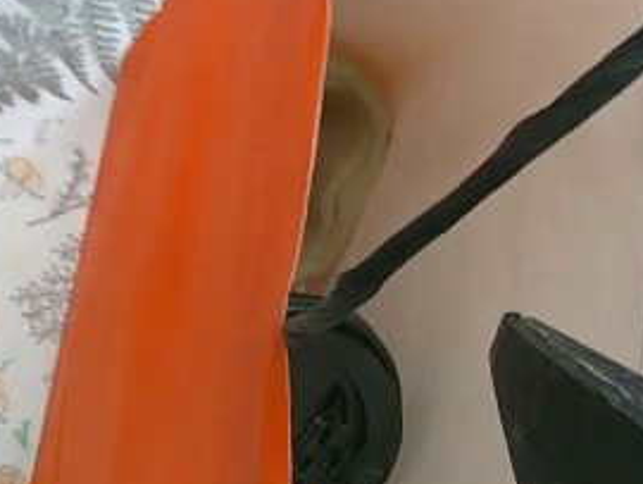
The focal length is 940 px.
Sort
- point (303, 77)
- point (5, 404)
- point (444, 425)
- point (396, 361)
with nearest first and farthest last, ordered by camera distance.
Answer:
point (303, 77) < point (444, 425) < point (396, 361) < point (5, 404)

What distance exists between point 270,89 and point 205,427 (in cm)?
7.1

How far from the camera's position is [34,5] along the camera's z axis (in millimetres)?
415

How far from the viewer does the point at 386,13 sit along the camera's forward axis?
0.356 m

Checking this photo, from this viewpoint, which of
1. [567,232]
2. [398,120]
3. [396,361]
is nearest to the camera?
[567,232]

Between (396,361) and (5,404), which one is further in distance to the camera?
(5,404)

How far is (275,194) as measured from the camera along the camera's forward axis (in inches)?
6.99

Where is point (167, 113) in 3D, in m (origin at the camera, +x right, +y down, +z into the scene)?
(-0.049, -0.041, 0.294)

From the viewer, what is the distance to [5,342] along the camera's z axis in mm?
388

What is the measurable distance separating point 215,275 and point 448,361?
0.466 ft

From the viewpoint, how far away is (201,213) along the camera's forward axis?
0.225m

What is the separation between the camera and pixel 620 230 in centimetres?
27.0

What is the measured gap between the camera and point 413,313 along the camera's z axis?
34.8 centimetres

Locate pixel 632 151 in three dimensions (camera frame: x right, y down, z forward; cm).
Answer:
(8.7, -2.6, 27.2)

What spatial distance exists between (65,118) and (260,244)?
263 mm

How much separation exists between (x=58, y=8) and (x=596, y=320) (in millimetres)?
280

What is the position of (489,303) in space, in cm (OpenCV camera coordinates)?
(5.4, 2.0, 31.3)

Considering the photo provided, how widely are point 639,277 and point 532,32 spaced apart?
3.96 inches

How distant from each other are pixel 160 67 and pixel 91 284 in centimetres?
9.0

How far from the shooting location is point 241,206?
0.644ft

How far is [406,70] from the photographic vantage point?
0.396 meters

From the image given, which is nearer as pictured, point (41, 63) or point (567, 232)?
point (567, 232)
